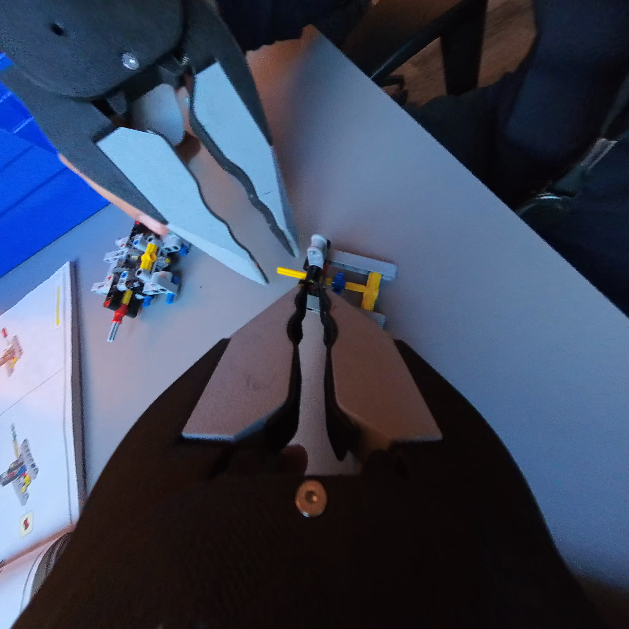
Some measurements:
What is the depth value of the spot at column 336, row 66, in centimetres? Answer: 25.2 centimetres
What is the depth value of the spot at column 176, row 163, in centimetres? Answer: 12.9 centimetres
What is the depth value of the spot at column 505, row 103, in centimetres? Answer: 22.6 centimetres
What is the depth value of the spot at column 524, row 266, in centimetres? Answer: 14.0 centimetres
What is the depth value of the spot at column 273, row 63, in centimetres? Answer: 29.3 centimetres
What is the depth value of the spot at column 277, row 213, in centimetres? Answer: 15.5 centimetres
